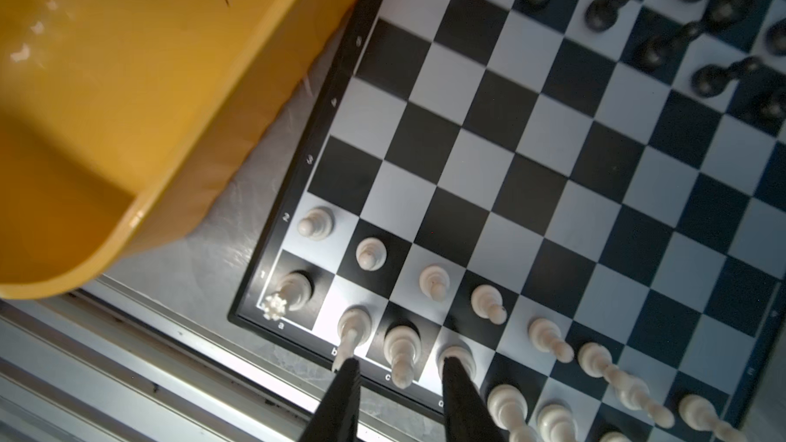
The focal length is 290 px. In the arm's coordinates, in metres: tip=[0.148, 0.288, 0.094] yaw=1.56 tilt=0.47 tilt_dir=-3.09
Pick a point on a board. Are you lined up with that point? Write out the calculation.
Board: at (528, 164)
Where the gripper would land: (401, 304)
Gap right in the picture ≈ 0.068 m
Gap up in the picture ≈ 0.071 m
Picture right, in the arm's axes = (cos(yaw), sin(yaw)) = (cos(1.56), sin(1.56)) = (0.011, 1.000)
Picture up, in the arm's axes = (-sin(yaw), cos(yaw)) = (-1.000, 0.011)
Move = gap right × picture right + gap up × picture up = 0.068 × (0.011, 1.000) + 0.071 × (-1.000, 0.011) = (-0.070, 0.069) m
Target = tip + move = (0.148, 0.288) + (-0.070, 0.069) = (0.078, 0.357) m
Distance to move = √((-0.070)² + 0.069²) = 0.098 m
Lined up (within 0.02 m)? 0.098 ≥ 0.02, so no
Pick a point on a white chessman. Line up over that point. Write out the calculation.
White chessman: at (507, 402)
Where the gripper would land: (401, 304)
Gap right in the picture ≈ 0.054 m
Gap up in the picture ≈ -0.044 m
Picture right, in the arm's axes = (cos(yaw), sin(yaw)) = (cos(1.56), sin(1.56)) = (0.011, 1.000)
Picture up, in the arm's axes = (-sin(yaw), cos(yaw)) = (-1.000, 0.011)
Move = gap right × picture right + gap up × picture up = 0.054 × (0.011, 1.000) + (-0.044) × (-1.000, 0.011) = (0.045, 0.054) m
Target = tip + move = (0.148, 0.288) + (0.045, 0.054) = (0.193, 0.342) m
Distance to move = √(0.045² + 0.054²) = 0.070 m
Lined up before moving (within 0.02 m)? 0.070 ≥ 0.02, so no
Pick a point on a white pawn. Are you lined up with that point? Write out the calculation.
White pawn: at (696, 410)
Where the gripper would land: (401, 304)
Gap right in the picture ≈ 0.155 m
Gap up in the picture ≈ -0.050 m
Picture right, in the arm's axes = (cos(yaw), sin(yaw)) = (cos(1.56), sin(1.56)) = (0.011, 1.000)
Picture up, in the arm's axes = (-sin(yaw), cos(yaw)) = (-1.000, 0.011)
Move = gap right × picture right + gap up × picture up = 0.155 × (0.011, 1.000) + (-0.050) × (-1.000, 0.011) = (0.052, 0.154) m
Target = tip + move = (0.148, 0.288) + (0.052, 0.154) = (0.200, 0.442) m
Distance to move = √(0.052² + 0.154²) = 0.163 m
Lined up (within 0.02 m)? 0.163 ≥ 0.02, so no
